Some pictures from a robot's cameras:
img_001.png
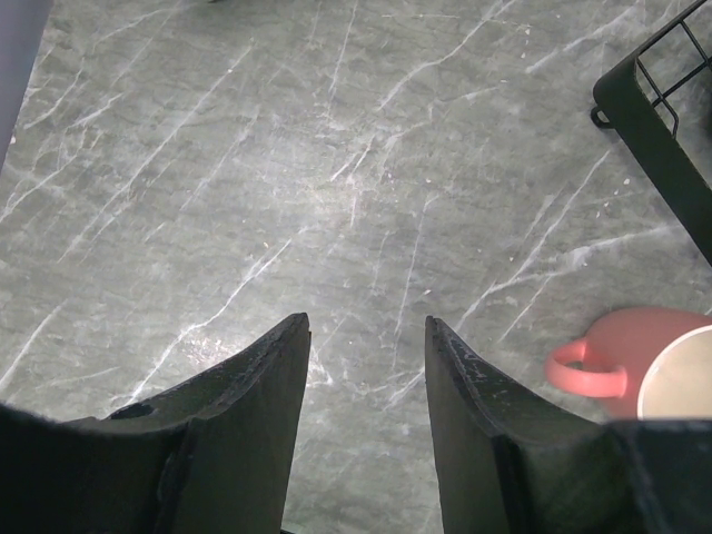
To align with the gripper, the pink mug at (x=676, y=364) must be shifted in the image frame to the left.
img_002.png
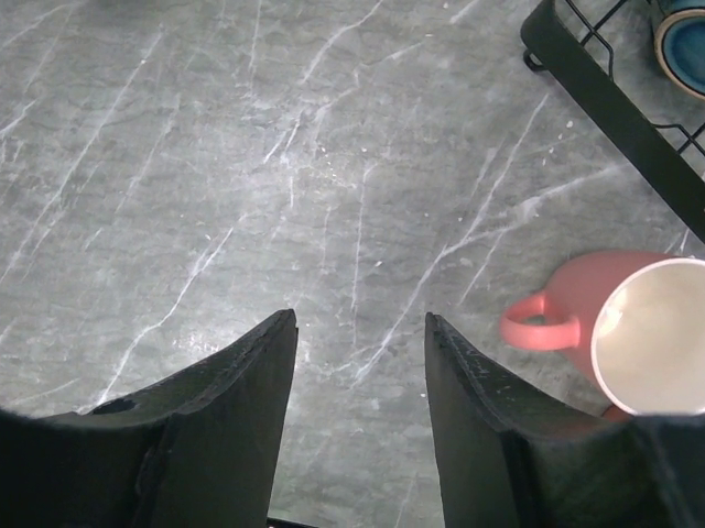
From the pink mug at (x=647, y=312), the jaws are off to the left as seen in the photo.
